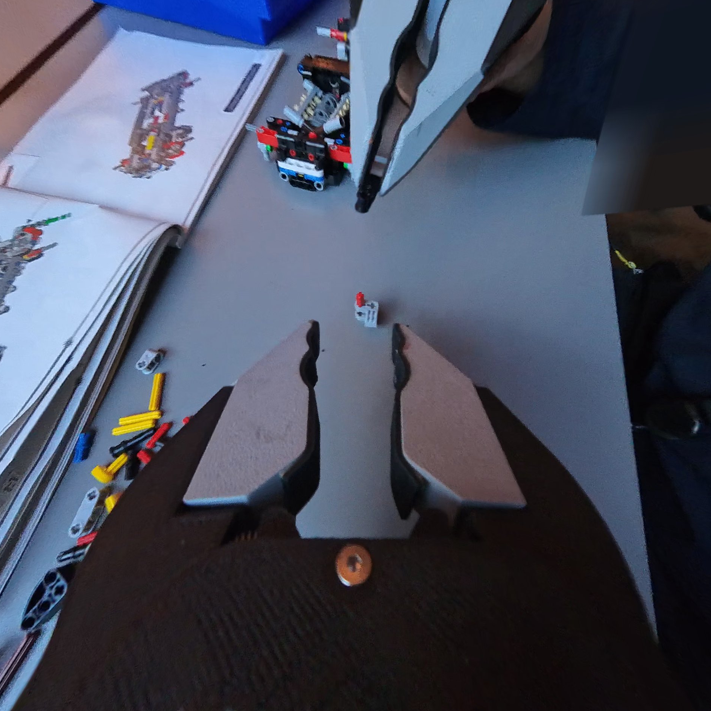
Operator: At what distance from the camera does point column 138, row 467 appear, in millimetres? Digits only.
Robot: 176
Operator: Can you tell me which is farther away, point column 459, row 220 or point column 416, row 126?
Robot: point column 459, row 220
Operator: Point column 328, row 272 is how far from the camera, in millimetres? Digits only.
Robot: 226
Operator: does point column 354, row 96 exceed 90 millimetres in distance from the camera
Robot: Yes.
